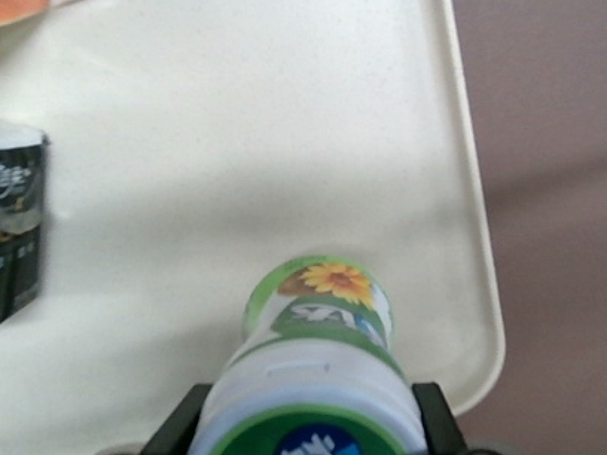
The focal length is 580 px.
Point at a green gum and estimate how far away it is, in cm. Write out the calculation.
Location: (310, 423)
Endpoints: (201, 409), (418, 409)
Size in pixels = 418 - 201 = 217 px
Real size: about 4.6 cm
Distance from the camera = focal length * real size / size in pixels = 580 * 4.6 / 217 = 12.3 cm
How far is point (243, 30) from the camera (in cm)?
22.3
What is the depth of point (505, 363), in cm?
26.0
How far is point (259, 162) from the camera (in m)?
0.23
